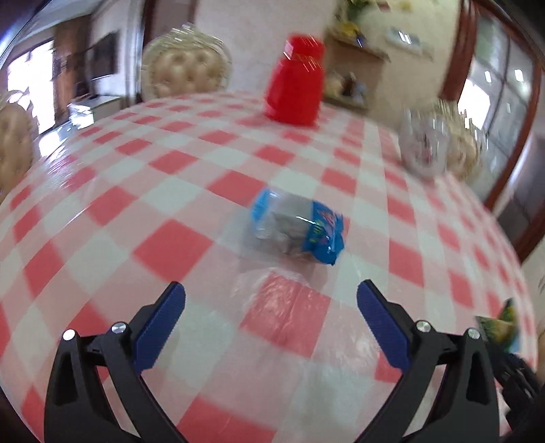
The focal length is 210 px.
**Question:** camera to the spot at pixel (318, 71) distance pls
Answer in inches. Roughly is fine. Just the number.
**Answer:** 15

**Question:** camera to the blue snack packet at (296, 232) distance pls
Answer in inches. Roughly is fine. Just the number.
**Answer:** 7

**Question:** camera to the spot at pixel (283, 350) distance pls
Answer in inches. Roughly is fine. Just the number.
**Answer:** 5

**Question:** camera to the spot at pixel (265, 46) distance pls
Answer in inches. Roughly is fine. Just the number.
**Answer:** 35

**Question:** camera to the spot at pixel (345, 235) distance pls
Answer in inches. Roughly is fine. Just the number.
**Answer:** 9

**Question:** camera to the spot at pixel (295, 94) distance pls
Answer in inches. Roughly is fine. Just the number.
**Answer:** 16

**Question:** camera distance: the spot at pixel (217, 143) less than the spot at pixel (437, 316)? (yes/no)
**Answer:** No

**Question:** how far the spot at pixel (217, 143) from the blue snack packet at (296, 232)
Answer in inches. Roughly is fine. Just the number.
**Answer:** 10

